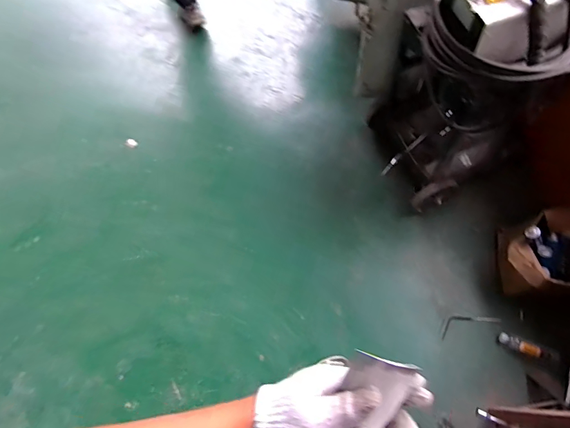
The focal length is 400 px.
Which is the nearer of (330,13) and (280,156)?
(280,156)

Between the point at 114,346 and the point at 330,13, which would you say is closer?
the point at 114,346

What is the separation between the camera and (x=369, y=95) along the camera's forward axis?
1725mm

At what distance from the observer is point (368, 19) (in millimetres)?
1438

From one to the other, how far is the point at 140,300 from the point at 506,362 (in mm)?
1387

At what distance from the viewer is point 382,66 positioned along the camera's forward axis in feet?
5.13

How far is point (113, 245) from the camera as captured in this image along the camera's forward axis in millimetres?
1672

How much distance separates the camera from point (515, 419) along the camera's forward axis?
1.19 metres

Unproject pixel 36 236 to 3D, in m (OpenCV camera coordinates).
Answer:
(-1.014, 0.097, 1.709)

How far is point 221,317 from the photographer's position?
5.077 feet

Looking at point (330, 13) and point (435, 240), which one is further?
point (330, 13)

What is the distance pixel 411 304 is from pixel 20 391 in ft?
4.70

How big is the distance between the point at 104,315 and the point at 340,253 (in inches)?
36.77

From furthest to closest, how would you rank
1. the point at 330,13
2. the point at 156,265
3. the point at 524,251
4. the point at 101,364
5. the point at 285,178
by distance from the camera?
1. the point at 330,13
2. the point at 285,178
3. the point at 156,265
4. the point at 101,364
5. the point at 524,251

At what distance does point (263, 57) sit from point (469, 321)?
158.3cm

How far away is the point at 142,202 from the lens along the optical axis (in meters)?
1.77

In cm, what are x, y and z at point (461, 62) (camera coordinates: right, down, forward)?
(49.4, -42.1, 108.3)

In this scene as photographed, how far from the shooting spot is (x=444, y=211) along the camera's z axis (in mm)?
1591

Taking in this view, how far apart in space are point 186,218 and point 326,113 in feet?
2.68

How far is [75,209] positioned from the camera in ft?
5.80

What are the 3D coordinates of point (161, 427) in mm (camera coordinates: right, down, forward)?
(-118, 205, 385)

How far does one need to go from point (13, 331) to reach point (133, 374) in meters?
0.48

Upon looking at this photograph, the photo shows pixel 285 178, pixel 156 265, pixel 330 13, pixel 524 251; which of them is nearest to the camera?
pixel 524 251
